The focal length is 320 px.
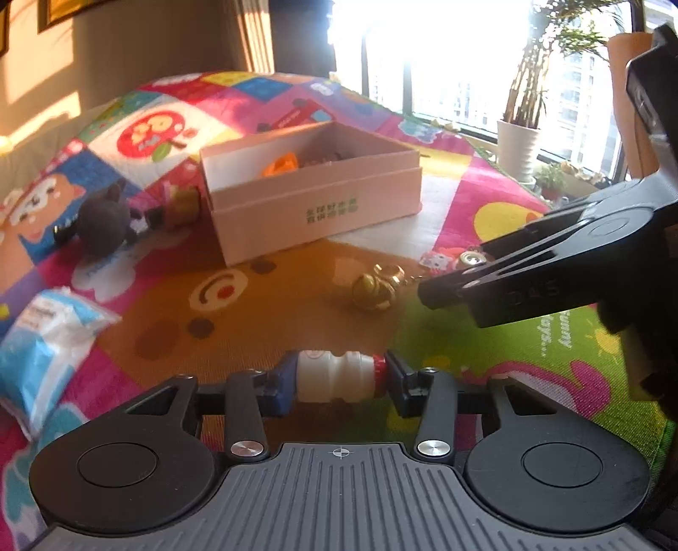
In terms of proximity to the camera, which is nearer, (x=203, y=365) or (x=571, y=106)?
(x=203, y=365)

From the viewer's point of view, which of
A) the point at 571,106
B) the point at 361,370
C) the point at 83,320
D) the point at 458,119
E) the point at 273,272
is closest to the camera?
the point at 361,370

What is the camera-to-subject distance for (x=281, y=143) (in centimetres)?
39.9

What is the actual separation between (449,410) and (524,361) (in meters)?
0.122

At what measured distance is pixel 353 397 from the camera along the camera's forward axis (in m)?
0.123

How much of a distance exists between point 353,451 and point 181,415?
44 mm

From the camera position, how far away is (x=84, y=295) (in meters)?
0.237

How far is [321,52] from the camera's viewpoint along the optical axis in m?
1.045

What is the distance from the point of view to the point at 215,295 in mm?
229

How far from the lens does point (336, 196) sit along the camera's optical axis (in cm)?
26.4

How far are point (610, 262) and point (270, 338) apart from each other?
0.600ft

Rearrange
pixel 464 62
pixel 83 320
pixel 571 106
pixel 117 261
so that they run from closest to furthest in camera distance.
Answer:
pixel 83 320
pixel 117 261
pixel 571 106
pixel 464 62

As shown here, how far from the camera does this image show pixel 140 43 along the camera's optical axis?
0.843 metres

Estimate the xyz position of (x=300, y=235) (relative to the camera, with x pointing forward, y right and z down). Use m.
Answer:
(0.270, -0.034, -0.038)

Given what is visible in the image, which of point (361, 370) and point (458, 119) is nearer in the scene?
point (361, 370)

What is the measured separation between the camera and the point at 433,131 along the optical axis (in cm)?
59.4

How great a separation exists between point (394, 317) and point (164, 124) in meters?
0.517

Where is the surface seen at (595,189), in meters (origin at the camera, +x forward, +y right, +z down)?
(1.382, 1.528, -0.542)

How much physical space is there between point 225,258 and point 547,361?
24.9 cm

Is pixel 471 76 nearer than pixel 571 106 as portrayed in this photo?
No

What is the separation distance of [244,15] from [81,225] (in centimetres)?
95.1

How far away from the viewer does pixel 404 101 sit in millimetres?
2588

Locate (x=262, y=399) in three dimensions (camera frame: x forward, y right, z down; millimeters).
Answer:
(95, -25, 39)
